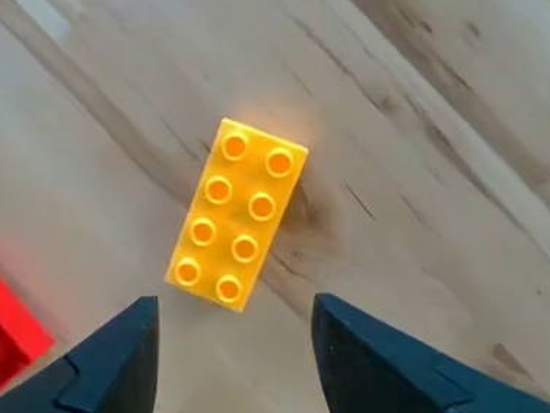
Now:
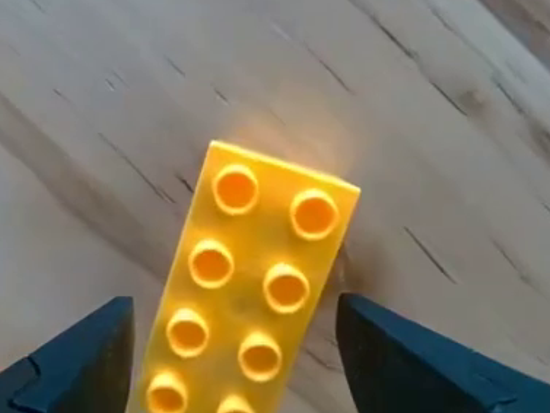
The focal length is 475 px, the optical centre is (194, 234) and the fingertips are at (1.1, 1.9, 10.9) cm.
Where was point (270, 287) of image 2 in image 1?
[252, 204]
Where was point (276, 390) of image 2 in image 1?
[254, 270]
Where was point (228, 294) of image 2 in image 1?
[228, 209]
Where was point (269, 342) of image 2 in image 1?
[251, 238]
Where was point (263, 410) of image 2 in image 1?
[245, 282]
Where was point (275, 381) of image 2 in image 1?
[253, 263]
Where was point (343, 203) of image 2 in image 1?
[296, 157]
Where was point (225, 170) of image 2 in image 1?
[230, 135]
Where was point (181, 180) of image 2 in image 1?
[204, 144]
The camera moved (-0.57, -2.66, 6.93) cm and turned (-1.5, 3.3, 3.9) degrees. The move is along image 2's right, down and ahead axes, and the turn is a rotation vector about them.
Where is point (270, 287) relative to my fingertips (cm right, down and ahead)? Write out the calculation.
Match in image 1: (252, 204)
Lens distortion: small
With the camera's turn undone = (252, 204) rotated by (1.5, -3.3, -3.9) degrees = (222, 189)
Shift in y = 189 - 287 = -98 px
Pixels from centre = 189 - 234 = -45 px
Depth = (focal length * move down - pixels from centre * move ahead) / shift = (475 * (-2.66) - (-45) * 6.93) / (-98) = (-1263.5 - (-311.85)) / (-98) = -951.65 / (-98) = 9.7 cm
Right of the camera = (x - centre x) * depth / focal length = (270 - 194) * 9.7 / 475 = 1.6 cm
Down from the camera = (y - centre y) * depth / focal length = (287 - 234) * 9.7 / 475 = 1.1 cm
Offset = (right, down, depth) - fingertips = (1.6, 1.1, 9.7) - (1.1, 1.9, 10.9) = (0.5, -0.8, -1.2) cm
Between the fingers? maybe
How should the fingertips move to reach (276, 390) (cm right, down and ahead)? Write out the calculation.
Match in image 1: (254, 270)
Lens distortion: small
With the camera's turn undone = (254, 270) rotated by (1.5, -3.3, -3.9) degrees = (228, 254)
Shift in y = 254 - 390 = -136 px
Pixels from centre = 254 - 234 = 20 px
Depth = (focal length * move down - pixels from centre * move ahead) / shift = (475 * (-2.66) - 20 * 6.93) / (-136) = (-1263.5 - 138.6) / (-136) = -1402.1 / (-136) = 10.3 cm
Right of the camera = (x - centre x) * depth / focal length = (276 - 194) * 10.3 / 475 = 1.8 cm
Down from the camera = (y - centre y) * depth / focal length = (390 - 234) * 10.3 / 475 = 3.4 cm
Offset = (right, down, depth) - fingertips = (1.8, 3.4, 10.3) - (1.1, 1.9, 10.9) = (0.7, 1.5, -0.6) cm
Between the fingers? maybe
